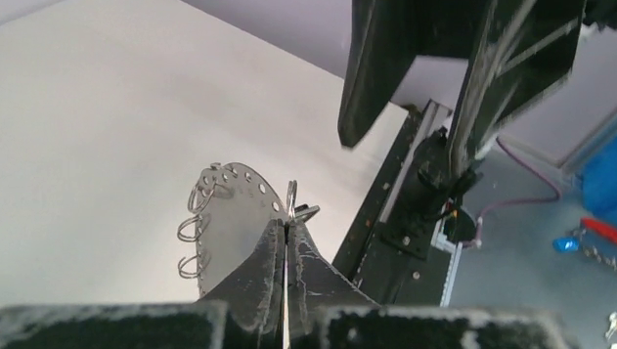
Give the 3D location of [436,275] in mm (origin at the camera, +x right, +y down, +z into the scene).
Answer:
(179, 142, 596)

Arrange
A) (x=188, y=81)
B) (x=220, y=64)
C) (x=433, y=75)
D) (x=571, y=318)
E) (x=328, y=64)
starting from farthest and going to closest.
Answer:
(x=328, y=64), (x=433, y=75), (x=220, y=64), (x=188, y=81), (x=571, y=318)

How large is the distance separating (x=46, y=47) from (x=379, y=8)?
74.6 cm

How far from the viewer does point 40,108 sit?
2.022 feet

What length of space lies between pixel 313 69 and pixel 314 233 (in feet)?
1.337

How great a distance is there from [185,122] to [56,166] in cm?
20.1

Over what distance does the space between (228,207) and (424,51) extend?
12.5 centimetres

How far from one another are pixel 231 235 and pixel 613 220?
2.724ft

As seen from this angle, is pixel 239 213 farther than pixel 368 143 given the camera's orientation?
No

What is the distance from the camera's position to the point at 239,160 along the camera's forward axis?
65.1 cm

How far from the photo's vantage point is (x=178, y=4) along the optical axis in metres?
0.911

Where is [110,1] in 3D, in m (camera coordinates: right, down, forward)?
(-0.411, -0.360, 0.854)

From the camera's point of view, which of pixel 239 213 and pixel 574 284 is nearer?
pixel 239 213

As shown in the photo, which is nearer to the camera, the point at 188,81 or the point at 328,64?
the point at 188,81

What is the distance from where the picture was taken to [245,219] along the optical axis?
165 millimetres

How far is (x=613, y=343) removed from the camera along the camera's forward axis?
1.954 ft

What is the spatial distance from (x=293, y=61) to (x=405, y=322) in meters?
0.881

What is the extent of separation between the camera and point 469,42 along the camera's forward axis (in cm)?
19.9

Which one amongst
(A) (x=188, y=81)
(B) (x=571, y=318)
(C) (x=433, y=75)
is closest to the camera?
(B) (x=571, y=318)

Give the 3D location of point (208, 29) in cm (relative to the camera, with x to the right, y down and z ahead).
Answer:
(-21.0, -30.4, 87.5)

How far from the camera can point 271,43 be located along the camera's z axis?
0.964 metres

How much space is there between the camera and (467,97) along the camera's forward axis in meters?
0.141

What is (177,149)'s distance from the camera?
24.94 inches
